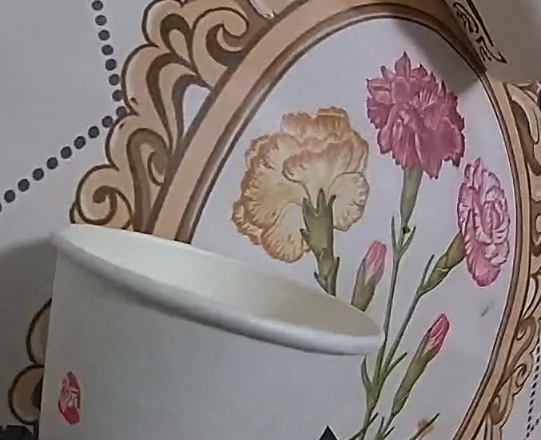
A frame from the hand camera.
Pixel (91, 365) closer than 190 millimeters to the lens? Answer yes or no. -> Yes
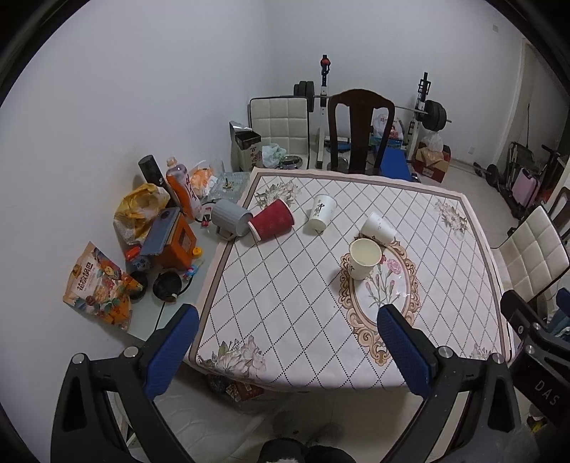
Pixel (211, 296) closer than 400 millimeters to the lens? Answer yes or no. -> No
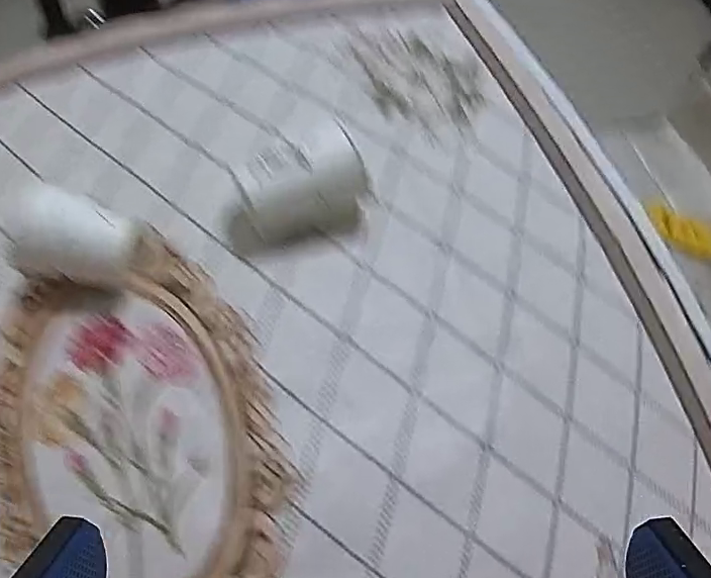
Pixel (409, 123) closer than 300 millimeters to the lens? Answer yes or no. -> No
